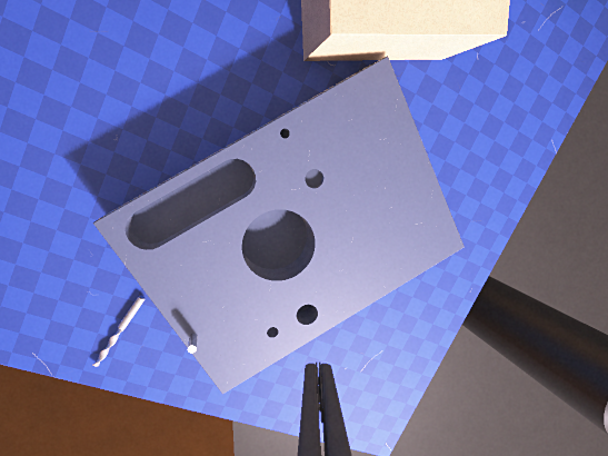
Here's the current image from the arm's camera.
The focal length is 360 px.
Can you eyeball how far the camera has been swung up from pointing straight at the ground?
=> 19 deg
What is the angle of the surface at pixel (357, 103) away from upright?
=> 90 deg
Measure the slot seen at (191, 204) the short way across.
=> 25 millimetres
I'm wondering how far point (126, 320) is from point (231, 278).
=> 83 millimetres
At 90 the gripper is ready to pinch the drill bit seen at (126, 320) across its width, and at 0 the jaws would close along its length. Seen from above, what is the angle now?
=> 55 deg
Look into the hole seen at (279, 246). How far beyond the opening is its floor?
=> 24 millimetres
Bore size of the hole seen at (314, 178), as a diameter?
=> 12 millimetres
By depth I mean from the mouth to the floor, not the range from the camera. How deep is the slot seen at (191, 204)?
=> 15 millimetres
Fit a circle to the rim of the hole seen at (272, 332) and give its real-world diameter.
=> 8 millimetres
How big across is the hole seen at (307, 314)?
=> 15 millimetres
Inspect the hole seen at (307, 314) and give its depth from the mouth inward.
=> 20 millimetres
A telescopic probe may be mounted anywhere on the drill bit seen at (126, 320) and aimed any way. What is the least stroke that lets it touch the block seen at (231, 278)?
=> 12 millimetres
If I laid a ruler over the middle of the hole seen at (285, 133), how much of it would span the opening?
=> 6 millimetres
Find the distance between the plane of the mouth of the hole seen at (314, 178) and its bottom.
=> 4 millimetres
